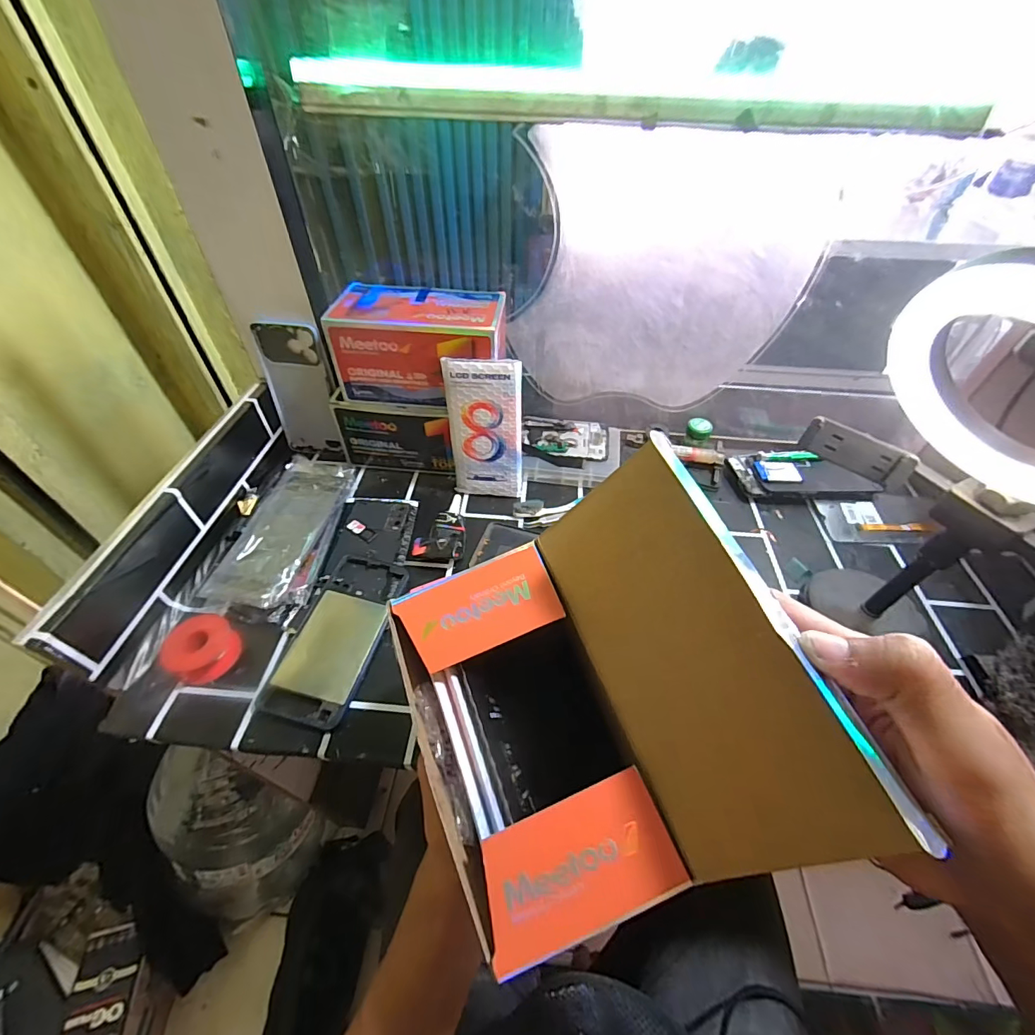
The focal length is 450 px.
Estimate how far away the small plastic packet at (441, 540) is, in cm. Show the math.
Endpoints: (412, 544), (464, 544)
True size ≈ 5.8 cm
Size in pixels = 464 − 412 = 52 px
Distance from the camera = focal length × true size / size in pixels = 450 × 5.8 / 52 = 50.2 cm
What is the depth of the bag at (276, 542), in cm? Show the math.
Endpoints: (342, 465), (237, 618)
True size ≈ 20.5 cm
Size in pixels = √((342 − 237)² + (618 − 465)²) = 186 px
Distance from the camera = focal length × true size / size in pixels = 450 × 20.5 / 186 = 49.6 cm
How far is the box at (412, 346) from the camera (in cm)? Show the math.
Endpoints: (325, 340), (506, 352)
True size ≈ 20.3 cm
Size in pixels = √((506 − 325)² + (352 − 340)²) = 181 px
Distance from the camera = focal length × true size / size in pixels = 450 × 20.3 / 181 = 50.5 cm
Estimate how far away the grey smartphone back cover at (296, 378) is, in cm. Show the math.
Endpoints: (281, 321), (321, 451)
True size ≈ 16.8 cm
Size in pixels = √((321 − 281)² + (451 − 321)²) = 136 px
Distance from the camera = focal length × true size / size in pixels = 450 × 16.8 / 136 = 55.6 cm
